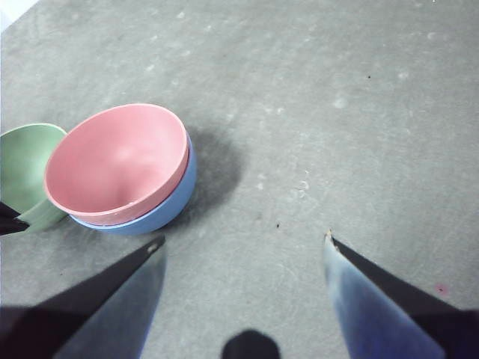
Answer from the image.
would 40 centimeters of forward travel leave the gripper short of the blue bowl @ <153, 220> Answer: nope
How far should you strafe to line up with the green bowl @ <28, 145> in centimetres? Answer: left 28.3 centimeters
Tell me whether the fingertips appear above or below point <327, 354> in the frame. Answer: above
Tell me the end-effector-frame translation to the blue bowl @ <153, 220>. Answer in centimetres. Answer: left 8.9 centimeters, down 8.5 centimeters and forward 17.7 centimeters
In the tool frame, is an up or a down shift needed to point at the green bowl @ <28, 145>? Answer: down
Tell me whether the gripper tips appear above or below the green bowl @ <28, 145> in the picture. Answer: below
